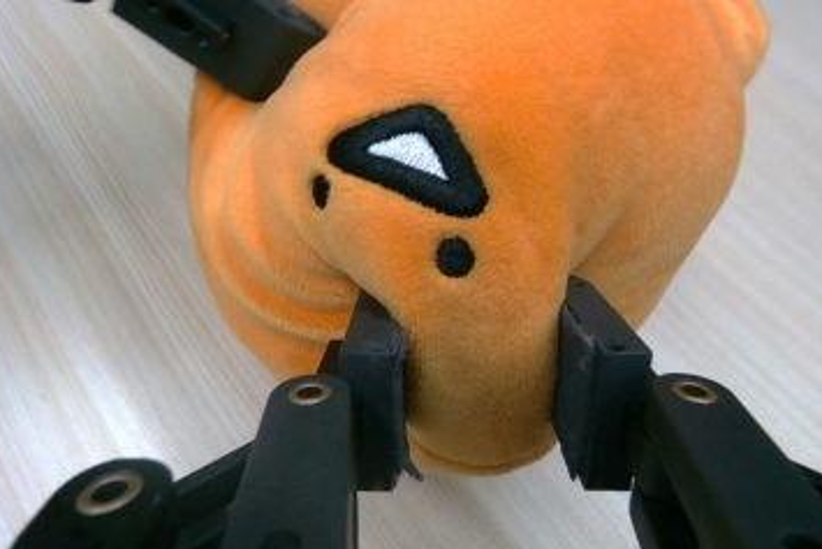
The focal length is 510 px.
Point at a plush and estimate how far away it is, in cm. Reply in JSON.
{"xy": [487, 151], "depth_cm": 7.3}
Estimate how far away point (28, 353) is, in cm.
17.0
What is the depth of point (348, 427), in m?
0.062
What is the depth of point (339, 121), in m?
0.075
